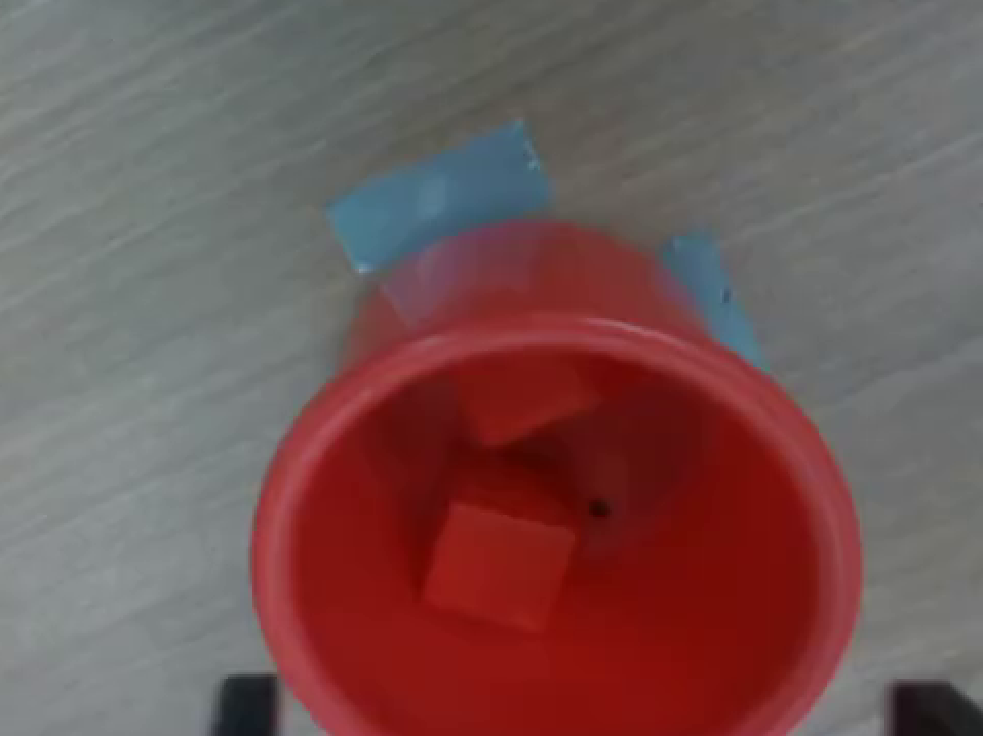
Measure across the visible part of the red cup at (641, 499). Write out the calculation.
Real size: about 8.9 cm
Opposite edges: (261, 499), (850, 499)
Size in the image = 850 - 261 = 589 px
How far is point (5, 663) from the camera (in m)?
0.310
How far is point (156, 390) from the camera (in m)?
0.279
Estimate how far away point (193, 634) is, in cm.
30.1
